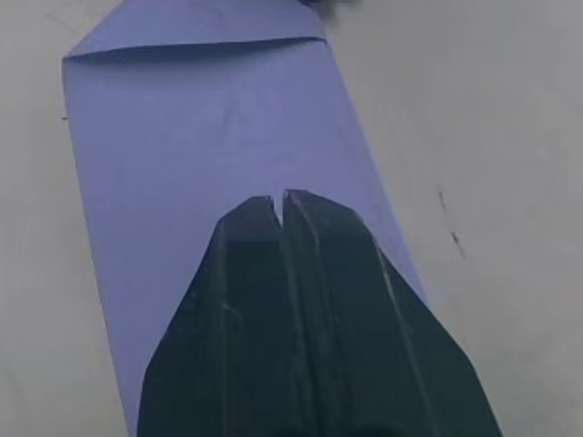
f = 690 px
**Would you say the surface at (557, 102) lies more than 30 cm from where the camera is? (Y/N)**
N

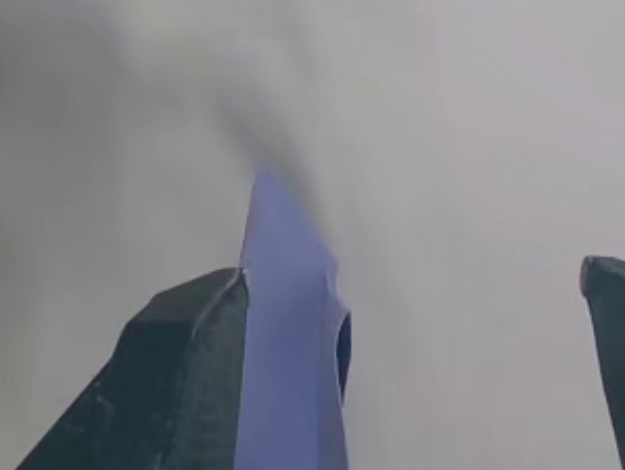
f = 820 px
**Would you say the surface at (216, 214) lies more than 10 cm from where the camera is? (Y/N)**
Y

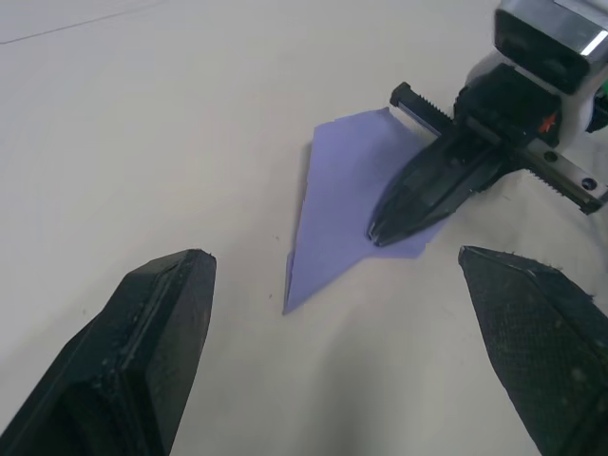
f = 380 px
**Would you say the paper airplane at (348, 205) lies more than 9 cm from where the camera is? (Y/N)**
Y

